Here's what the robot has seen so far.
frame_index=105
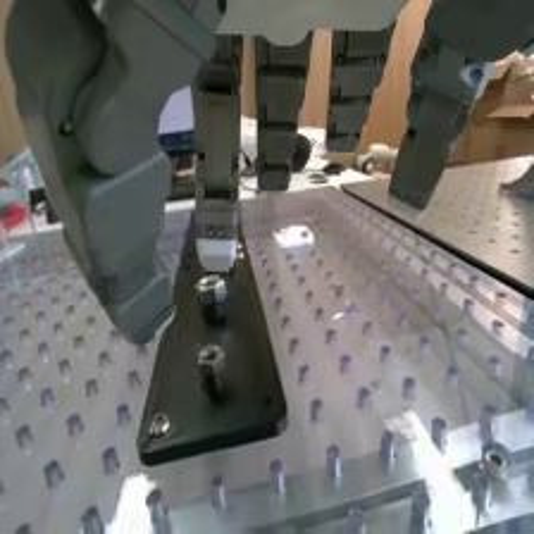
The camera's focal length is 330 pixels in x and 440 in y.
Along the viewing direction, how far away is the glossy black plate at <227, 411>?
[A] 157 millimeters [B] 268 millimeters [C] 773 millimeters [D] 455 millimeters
[A]
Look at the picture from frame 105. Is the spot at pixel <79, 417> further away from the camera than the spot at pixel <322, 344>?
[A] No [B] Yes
[A]
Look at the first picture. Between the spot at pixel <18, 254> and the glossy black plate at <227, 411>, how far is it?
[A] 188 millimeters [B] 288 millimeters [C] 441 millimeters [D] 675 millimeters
[C]
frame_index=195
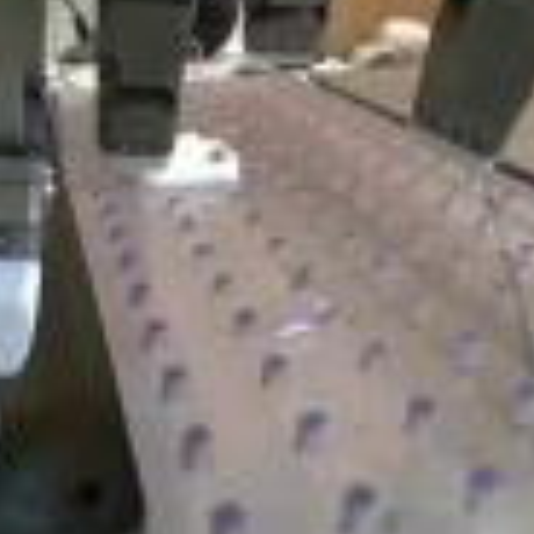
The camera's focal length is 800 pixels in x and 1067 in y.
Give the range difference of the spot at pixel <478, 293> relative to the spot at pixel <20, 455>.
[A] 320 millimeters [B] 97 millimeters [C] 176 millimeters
[B]
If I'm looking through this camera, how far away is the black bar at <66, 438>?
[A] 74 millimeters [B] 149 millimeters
[B]
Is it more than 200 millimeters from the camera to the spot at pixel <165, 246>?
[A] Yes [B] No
[A]
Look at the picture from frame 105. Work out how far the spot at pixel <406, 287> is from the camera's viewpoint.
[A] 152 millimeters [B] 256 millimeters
[B]
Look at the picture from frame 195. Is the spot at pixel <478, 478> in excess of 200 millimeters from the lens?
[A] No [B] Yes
[A]
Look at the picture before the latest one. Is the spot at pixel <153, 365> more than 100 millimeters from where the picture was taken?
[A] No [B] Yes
[B]
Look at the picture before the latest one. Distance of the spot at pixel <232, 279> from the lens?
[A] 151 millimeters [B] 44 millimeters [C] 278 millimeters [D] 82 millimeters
[C]
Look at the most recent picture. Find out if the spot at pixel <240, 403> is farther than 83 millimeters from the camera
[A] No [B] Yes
[B]
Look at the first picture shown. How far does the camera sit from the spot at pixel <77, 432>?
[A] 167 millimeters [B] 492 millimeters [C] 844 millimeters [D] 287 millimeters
[A]
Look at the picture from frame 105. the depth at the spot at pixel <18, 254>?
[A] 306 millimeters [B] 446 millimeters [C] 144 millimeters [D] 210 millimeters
[B]
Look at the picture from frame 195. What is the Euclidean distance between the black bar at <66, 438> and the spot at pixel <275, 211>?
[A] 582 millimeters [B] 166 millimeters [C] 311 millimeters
[B]
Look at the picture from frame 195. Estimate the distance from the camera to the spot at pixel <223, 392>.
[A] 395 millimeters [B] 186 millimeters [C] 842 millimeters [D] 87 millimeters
[B]
